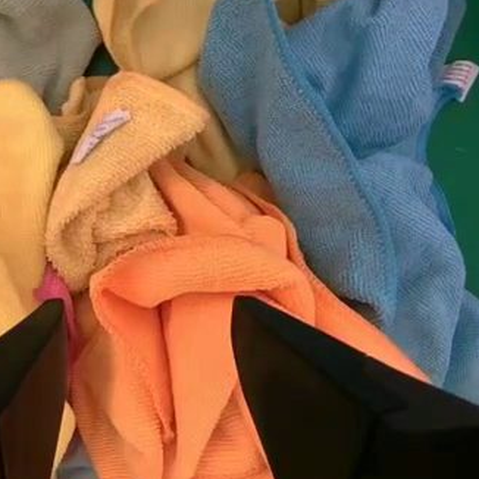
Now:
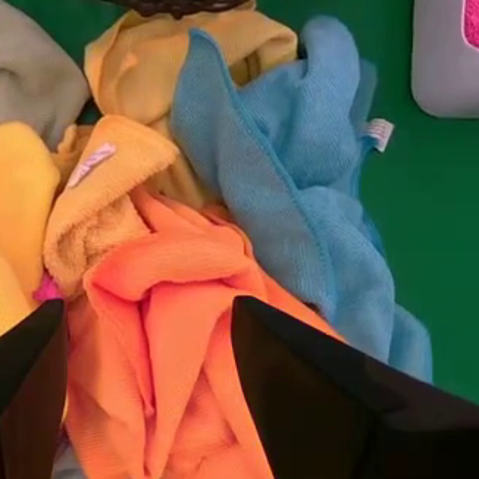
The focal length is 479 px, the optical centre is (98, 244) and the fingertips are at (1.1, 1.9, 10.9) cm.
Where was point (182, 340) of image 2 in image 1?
[209, 360]
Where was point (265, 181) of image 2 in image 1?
[315, 151]
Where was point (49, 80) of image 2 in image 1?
[50, 22]
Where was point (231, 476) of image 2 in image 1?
out of view
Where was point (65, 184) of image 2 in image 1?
[69, 159]
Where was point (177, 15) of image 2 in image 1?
out of view
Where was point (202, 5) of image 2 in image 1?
out of view
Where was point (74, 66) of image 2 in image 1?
[80, 4]
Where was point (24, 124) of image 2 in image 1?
[20, 81]
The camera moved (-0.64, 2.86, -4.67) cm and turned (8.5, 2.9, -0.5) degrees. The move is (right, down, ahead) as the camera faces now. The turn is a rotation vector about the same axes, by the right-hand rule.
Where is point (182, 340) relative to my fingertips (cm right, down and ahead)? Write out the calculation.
Match in image 1: (209, 360)
Lens distortion: small
Corrected for the turn = (209, 360) rotated by (-8.5, -2.9, 0.5) degrees = (187, 438)
Shift in y = 438 - 340 = 98 px
Pixels from centre = 438 - 244 = 194 px
Depth = (focal length × move down - pixels from centre × move ahead) / shift = (479 × 2.86 - 194 × (-4.67)) / 98 = (1369.94 - (-905.98)) / 98 = 2275.92 / 98 = 23.2 cm
Right of the camera = (x - centre x) × depth / focal length = (182 - 98) × 23.2 / 479 = 4.1 cm
Down from the camera = (y - centre y) × depth / focal length = (340 - 244) × 23.2 / 479 = 4.6 cm
Offset = (right, down, depth) - fingertips = (4.1, 4.6, 23.2) - (1.1, 1.9, 10.9) = (3.0, 2.7, 12.3) cm
Would the fingertips close on that exact spot? no
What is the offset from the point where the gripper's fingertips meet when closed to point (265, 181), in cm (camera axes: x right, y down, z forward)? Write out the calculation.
Match in image 1: (315, 151)
Lens distortion: small
Corrected for the turn = (315, 151) rotated by (-8.5, -2.9, 0.5) degrees = (283, 226)
Shift in y = 226 - 181 = 45 px
Pixels from centre = 226 - 244 = -18 px
Depth = (focal length × move down - pixels from centre × move ahead) / shift = (479 × 2.86 - (-18) × (-4.67)) / 45 = (1369.94 - 84.06) / 45 = 1285.88 / 45 = 28.6 cm
Right of the camera = (x - centre x) × depth / focal length = (265 - 98) × 28.6 / 479 = 10.0 cm
Down from the camera = (y - centre y) × depth / focal length = (181 - 244) × 28.6 / 479 = -3.8 cm
Offset = (right, down, depth) - fingertips = (10.0, -3.8, 28.6) - (1.1, 1.9, 10.9) = (8.9, -5.7, 17.7) cm
Would the fingertips close on that exact spot? no
